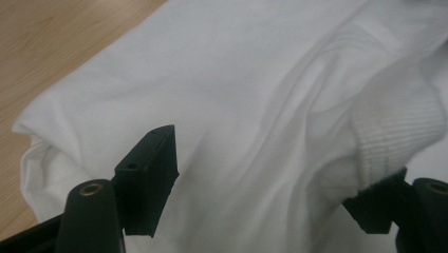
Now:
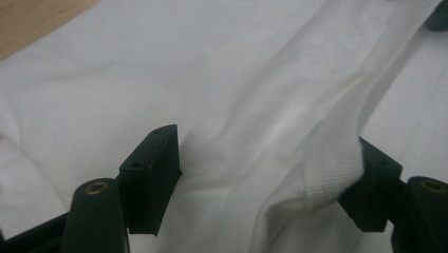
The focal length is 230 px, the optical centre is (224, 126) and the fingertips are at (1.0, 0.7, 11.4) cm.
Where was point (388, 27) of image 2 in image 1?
[428, 26]
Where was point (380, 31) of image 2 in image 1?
[417, 30]
